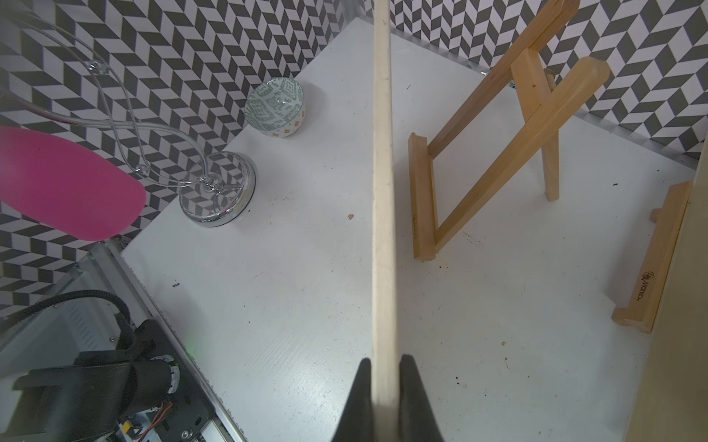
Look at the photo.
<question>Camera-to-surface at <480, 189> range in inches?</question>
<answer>Approximately 9.7 inches.</answer>
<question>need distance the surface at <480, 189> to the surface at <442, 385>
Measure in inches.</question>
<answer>Best guess: 9.6 inches.</answer>
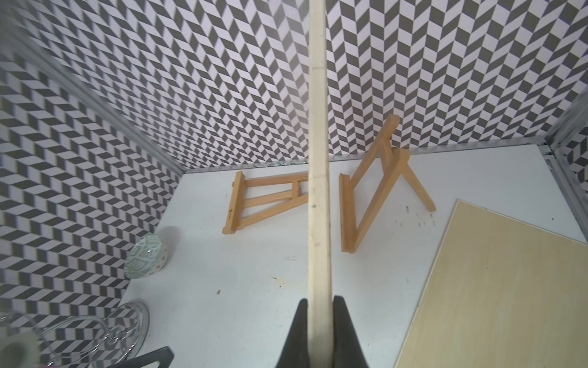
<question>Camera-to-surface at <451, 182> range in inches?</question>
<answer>Approximately 20.3 inches.</answer>
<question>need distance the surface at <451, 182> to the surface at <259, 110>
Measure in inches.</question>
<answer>Best guess: 20.5 inches.</answer>
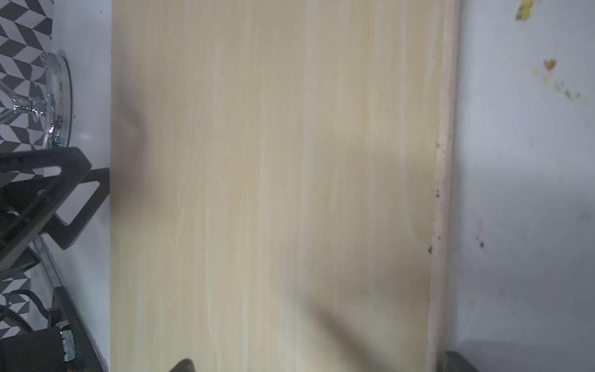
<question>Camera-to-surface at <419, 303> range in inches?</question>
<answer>Approximately 3.6 inches.</answer>
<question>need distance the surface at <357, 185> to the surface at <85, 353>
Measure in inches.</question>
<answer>Best guess: 13.7 inches.</answer>
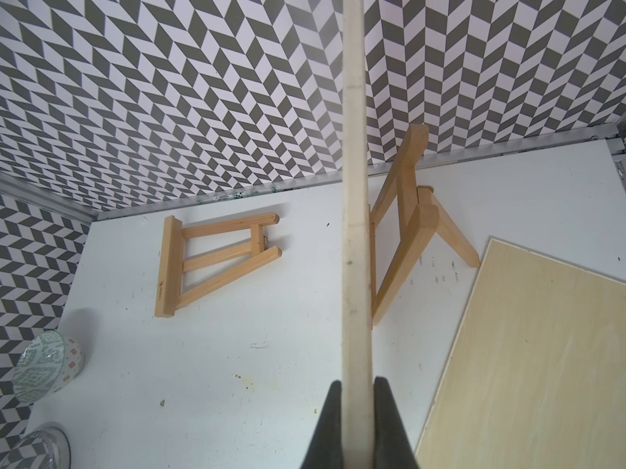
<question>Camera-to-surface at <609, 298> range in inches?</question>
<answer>Approximately 12.6 inches.</answer>
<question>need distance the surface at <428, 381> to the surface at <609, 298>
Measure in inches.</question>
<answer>Best guess: 10.6 inches.</answer>
